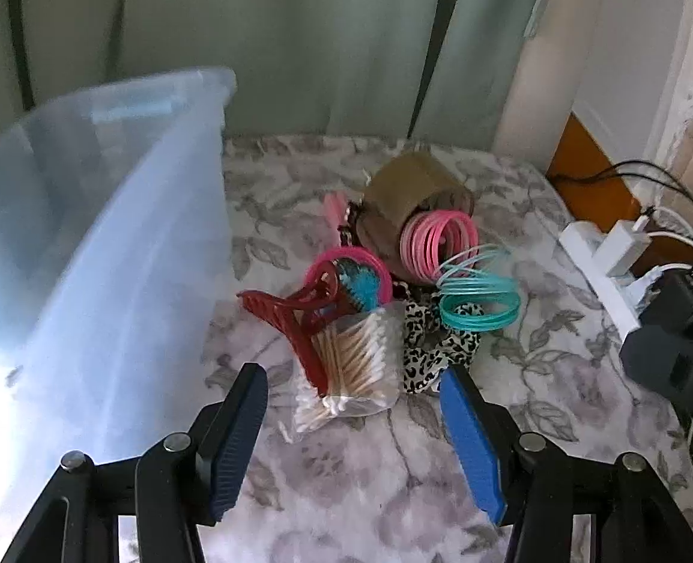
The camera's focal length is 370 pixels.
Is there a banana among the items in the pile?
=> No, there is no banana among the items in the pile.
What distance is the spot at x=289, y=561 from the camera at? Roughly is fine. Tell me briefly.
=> Estimated at 7 inches.
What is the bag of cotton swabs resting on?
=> The bag of cotton swabs is resting on a floral-patterned cloth surface.
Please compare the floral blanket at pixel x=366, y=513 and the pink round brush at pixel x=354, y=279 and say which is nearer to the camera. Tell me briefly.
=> The floral blanket, it seems.
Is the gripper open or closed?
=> It is open.
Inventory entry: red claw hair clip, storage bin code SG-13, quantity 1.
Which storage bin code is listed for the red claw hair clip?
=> The storage bin code listed for the red claw hair clip is SG-13.
